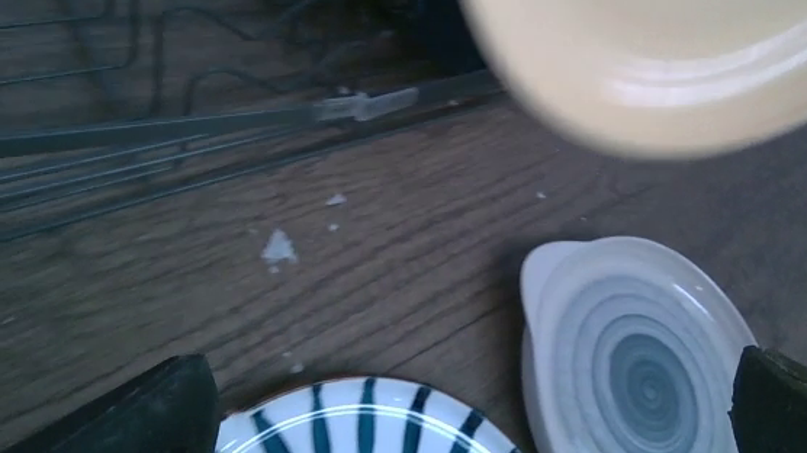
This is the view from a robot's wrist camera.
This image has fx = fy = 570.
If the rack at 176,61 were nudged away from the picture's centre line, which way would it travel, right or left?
Left
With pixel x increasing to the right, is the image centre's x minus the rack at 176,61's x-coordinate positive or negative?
Positive
